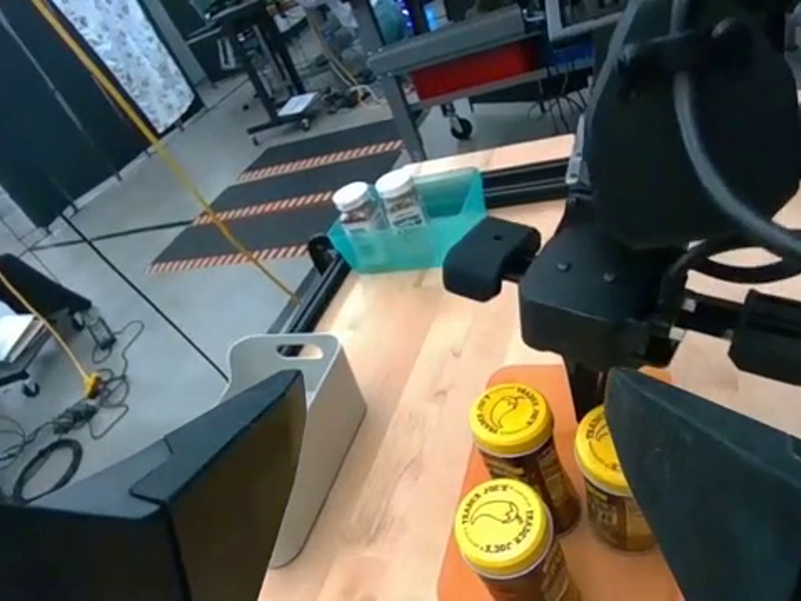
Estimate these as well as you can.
<question>Does the yellow-lidded spice jar at (504, 533) lie closer than 9cm to the tips of the claw? Answer in JSON.</question>
<answer>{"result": false}</answer>
